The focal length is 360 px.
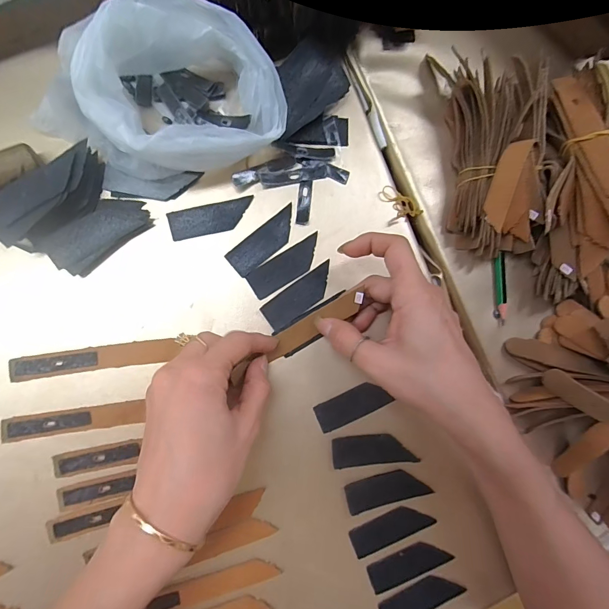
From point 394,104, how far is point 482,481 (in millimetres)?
292

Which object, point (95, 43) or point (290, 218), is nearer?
point (95, 43)

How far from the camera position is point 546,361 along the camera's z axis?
285 millimetres

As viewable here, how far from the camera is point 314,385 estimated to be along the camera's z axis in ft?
0.922

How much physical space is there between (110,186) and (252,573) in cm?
30.5

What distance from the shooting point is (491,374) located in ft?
0.970

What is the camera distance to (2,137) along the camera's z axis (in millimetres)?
269

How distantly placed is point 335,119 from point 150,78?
0.474 feet

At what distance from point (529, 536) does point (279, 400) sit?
186 mm

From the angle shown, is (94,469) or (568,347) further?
(568,347)

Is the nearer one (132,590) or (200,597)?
(132,590)

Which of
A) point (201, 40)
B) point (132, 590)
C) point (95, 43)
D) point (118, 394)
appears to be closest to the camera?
point (132, 590)

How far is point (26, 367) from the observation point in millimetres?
257

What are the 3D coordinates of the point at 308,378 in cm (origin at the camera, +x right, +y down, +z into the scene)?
(0.3, 5.7, 28.1)

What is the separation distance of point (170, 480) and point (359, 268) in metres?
0.192

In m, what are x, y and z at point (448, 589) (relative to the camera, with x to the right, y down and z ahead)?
(0.112, 0.222, 0.283)

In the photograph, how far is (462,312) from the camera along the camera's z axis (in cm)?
30.0

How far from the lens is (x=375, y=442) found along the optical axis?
0.283 metres

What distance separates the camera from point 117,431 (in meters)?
0.263

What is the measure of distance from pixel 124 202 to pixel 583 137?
33.8 cm

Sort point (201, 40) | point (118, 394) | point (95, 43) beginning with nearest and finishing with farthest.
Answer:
point (95, 43)
point (201, 40)
point (118, 394)

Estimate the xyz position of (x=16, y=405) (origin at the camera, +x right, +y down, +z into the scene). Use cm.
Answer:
(-20.1, 7.1, 25.5)

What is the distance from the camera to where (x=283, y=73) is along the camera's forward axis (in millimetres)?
269
